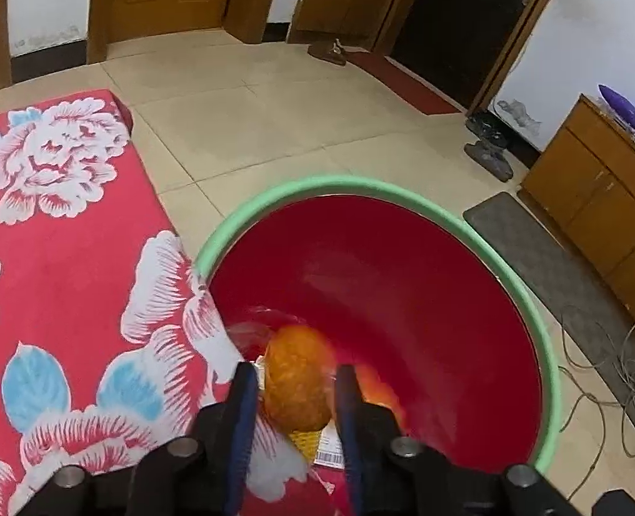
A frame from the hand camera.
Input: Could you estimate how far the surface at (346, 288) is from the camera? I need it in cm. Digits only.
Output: 34
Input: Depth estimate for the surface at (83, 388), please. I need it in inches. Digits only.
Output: 5
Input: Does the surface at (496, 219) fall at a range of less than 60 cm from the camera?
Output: no
